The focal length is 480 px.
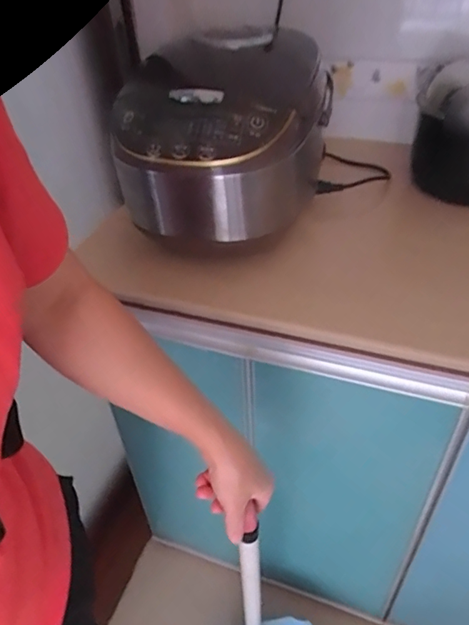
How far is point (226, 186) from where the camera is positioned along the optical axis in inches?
24.16

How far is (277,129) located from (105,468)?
0.937 meters

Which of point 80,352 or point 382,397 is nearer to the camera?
point 80,352

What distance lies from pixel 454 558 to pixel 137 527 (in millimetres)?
707

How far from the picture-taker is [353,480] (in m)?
1.026

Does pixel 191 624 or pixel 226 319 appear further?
pixel 191 624

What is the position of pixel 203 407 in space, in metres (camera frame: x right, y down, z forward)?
(-0.030, 0.091, 0.461)

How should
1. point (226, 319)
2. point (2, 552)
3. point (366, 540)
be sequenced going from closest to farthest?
1. point (2, 552)
2. point (226, 319)
3. point (366, 540)

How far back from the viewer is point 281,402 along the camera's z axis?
1084 millimetres

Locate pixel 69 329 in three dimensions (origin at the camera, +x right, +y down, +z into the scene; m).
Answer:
(-0.139, 0.014, 0.405)

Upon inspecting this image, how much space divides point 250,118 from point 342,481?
0.794 m

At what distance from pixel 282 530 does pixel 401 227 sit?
2.377 ft

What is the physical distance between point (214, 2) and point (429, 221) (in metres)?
0.600

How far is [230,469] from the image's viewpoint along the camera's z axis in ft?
1.520

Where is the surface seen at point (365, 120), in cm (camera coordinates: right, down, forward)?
(26.6, -39.1, 97.9)

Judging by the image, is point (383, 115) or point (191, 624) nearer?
point (383, 115)

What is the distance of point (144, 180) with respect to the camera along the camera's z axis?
2.056ft

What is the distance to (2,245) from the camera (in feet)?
0.825

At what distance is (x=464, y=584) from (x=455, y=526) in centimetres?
11.9

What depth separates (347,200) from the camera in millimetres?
978

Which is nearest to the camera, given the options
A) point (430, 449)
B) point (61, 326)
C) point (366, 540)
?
point (61, 326)

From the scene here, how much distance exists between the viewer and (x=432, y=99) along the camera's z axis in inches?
31.66

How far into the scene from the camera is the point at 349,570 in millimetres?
1046
